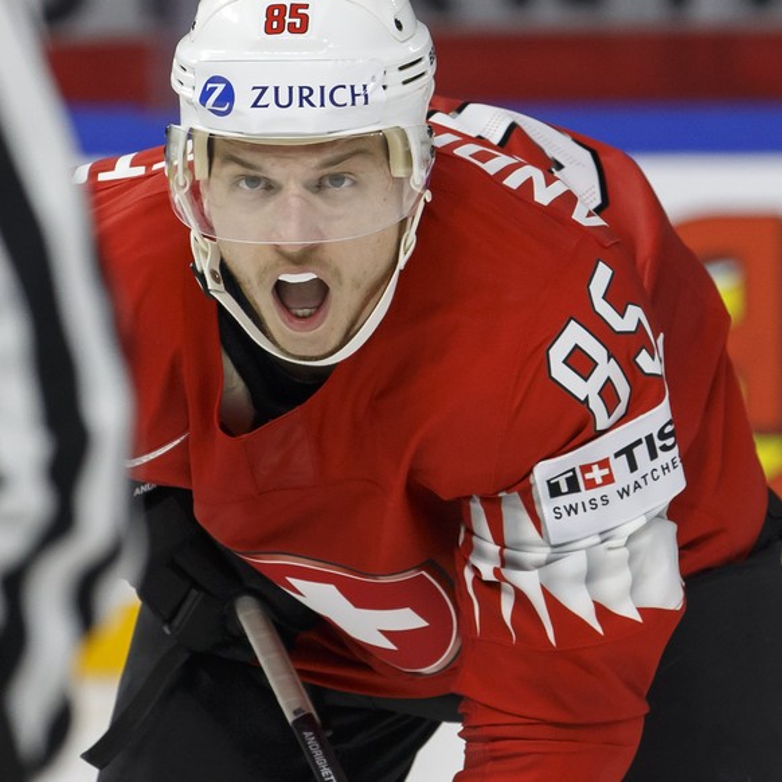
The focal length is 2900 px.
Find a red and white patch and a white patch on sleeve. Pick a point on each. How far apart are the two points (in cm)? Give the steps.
Red and white patch: pixel (376, 609), depth ~ 288.7 cm
White patch on sleeve: pixel (610, 479), depth ~ 265.9 cm
Difference across the image ~ 25.5 cm
Depth difference = 288.7 - 265.9 = 22.8 cm
Straight-line distance = sqrt(difference across the image**2 + depth difference**2) = sqrt(25.5**2 + 22.8**2) = 34.2 cm
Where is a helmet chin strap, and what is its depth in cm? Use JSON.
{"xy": [258, 336], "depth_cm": 271.1}
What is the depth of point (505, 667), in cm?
274.0
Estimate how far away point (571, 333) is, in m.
2.639
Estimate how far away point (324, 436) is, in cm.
272.8
